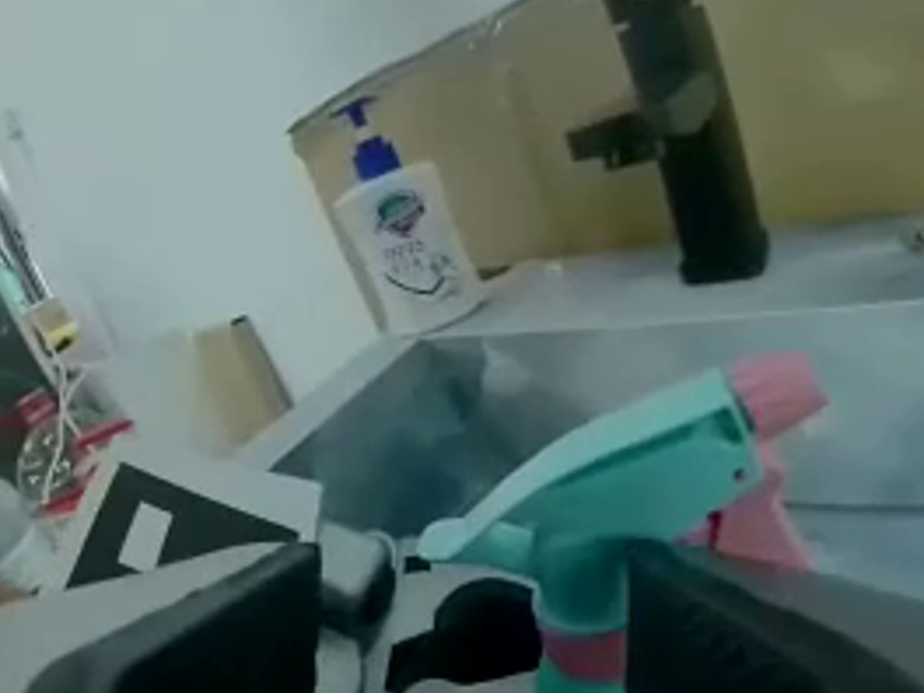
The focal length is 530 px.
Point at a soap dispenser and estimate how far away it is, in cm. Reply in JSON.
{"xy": [400, 229], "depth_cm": 36.2}
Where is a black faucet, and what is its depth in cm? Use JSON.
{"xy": [680, 124], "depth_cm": 17.6}
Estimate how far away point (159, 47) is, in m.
0.679
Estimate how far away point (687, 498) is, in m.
0.106
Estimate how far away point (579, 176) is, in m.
0.413
